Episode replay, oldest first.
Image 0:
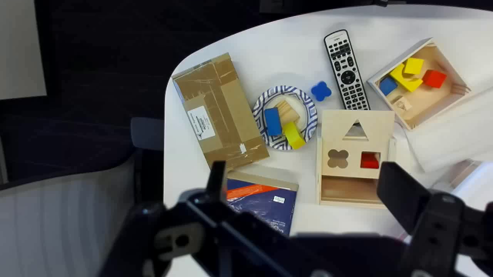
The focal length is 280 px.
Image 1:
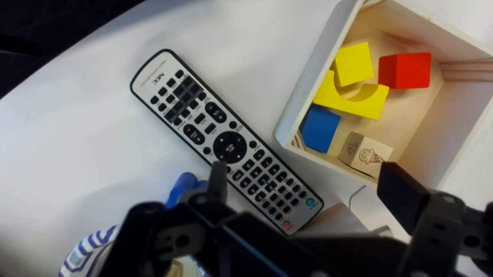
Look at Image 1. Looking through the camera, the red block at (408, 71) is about 0.240 m away.
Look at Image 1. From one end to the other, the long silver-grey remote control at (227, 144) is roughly 0.199 m.
